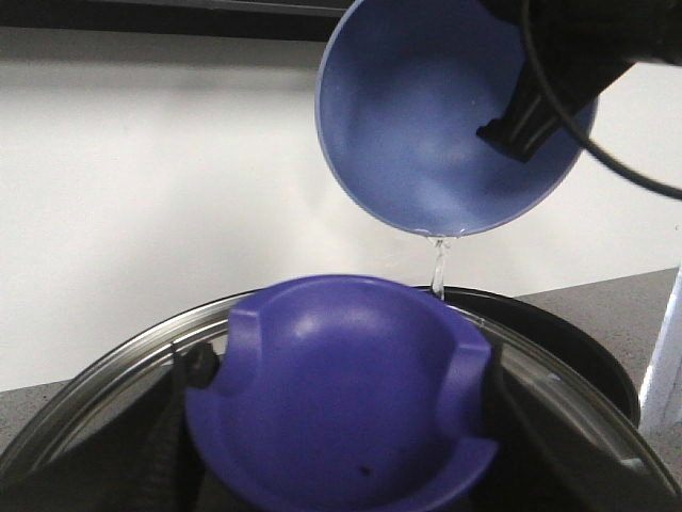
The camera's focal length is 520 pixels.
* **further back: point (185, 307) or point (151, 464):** point (185, 307)
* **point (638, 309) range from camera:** 67.2 cm
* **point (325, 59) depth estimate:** 24.8 cm
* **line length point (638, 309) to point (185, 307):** 55.2 cm
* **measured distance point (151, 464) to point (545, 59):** 20.9 cm
